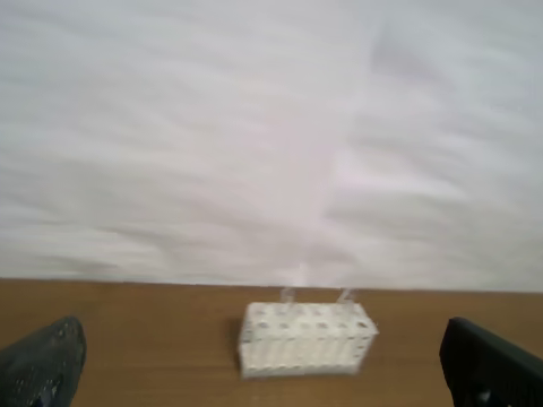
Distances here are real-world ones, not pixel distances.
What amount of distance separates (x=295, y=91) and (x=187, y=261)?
1.094ft

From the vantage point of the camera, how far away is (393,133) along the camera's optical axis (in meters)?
0.576

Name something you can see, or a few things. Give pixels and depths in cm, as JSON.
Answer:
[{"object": "wooden table", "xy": [156, 328], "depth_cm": 55.2}, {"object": "white rack", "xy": [307, 338], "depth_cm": 49.0}]

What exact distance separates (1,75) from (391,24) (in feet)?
1.622

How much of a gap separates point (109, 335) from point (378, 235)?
0.479m

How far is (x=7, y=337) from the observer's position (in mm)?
482

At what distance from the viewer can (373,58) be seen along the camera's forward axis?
1.666 ft

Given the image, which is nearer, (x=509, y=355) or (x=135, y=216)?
(x=509, y=355)

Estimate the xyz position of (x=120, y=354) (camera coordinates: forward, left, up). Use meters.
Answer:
(0.500, 0.210, -0.210)

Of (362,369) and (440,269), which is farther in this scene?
(440,269)

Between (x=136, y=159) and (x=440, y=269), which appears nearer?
(x=136, y=159)

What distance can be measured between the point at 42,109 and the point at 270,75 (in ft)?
0.976

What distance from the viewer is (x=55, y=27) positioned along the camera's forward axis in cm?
41.4

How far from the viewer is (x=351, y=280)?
72.5cm

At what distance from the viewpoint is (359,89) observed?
1.732ft

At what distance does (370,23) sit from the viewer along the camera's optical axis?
483 millimetres

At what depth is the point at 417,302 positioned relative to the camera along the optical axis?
74.1 centimetres

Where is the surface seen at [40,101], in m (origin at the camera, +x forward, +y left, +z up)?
(0.449, 0.291, 0.129)
